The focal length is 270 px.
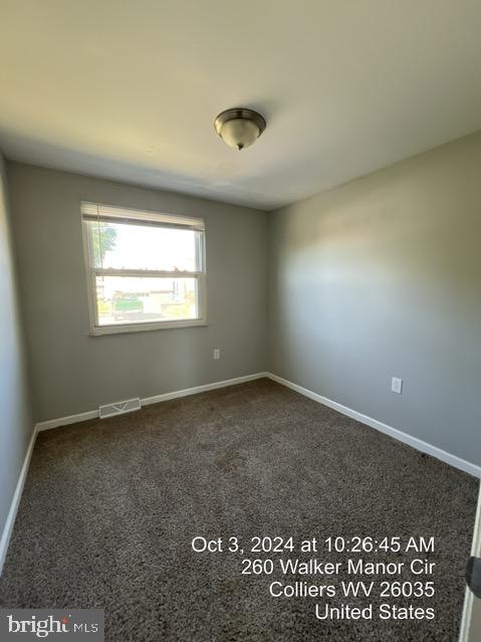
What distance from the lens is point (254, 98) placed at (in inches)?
55.4

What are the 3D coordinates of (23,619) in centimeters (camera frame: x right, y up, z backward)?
(-84, -115, -103)

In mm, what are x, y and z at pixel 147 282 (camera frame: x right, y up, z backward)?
(-975, 397, -2798)

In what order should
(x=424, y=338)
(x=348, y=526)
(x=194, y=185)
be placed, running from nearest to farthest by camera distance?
1. (x=348, y=526)
2. (x=424, y=338)
3. (x=194, y=185)

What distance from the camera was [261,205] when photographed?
325 centimetres

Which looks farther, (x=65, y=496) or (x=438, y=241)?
(x=438, y=241)

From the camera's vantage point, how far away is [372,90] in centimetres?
135

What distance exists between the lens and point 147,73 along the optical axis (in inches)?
48.9

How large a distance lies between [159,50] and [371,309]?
2.25m

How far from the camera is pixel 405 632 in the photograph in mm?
1008

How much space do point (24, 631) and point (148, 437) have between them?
130 centimetres

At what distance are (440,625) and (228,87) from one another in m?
2.49

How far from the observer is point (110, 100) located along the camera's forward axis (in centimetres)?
142

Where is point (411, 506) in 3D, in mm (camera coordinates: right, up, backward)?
(1000, -1089, -1564)

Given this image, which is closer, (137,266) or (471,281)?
(471,281)

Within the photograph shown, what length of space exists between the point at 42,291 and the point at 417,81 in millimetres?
2879

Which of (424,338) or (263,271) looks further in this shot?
(263,271)

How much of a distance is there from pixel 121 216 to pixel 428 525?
323 cm

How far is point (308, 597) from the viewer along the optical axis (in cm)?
112

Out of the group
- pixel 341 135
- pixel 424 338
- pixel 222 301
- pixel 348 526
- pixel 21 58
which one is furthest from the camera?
pixel 222 301

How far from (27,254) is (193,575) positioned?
251 centimetres

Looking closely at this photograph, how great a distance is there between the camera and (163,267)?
286 centimetres

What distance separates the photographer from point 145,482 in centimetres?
177
